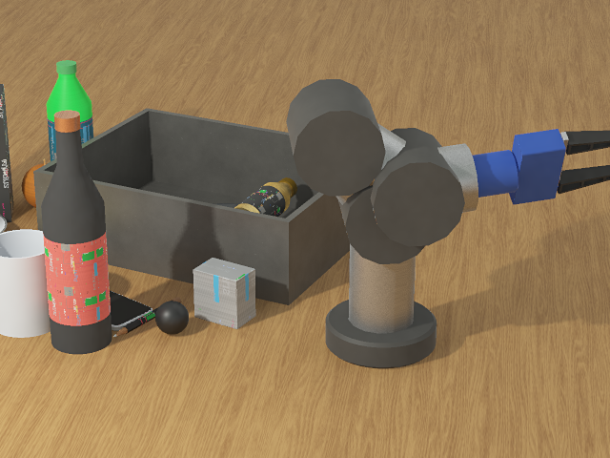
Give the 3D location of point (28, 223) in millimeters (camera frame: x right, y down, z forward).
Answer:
(-412, -8, 2205)

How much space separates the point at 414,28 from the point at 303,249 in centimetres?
129.3

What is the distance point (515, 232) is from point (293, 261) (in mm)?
402

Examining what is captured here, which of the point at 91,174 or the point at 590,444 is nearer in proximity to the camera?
the point at 590,444

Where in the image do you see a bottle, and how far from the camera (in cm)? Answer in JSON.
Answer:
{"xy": [75, 248], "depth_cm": 177.9}

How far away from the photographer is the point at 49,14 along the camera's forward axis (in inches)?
127.82

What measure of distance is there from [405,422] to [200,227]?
443mm

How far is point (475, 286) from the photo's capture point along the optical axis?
2.01 metres

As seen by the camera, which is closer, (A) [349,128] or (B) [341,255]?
(A) [349,128]

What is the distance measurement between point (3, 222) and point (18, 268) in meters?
0.32

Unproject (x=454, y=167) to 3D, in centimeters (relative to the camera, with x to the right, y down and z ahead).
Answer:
(17.3, -7.1, 172.2)

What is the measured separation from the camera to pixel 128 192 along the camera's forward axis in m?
2.01

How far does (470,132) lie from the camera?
8.436 ft

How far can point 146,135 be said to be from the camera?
2.31m

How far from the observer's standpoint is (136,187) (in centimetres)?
231.7

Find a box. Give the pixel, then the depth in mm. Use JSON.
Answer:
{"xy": [224, 293], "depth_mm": 1887}

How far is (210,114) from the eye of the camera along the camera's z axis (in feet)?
8.69

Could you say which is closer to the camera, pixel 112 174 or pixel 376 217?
pixel 376 217

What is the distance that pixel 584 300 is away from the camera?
1978 millimetres
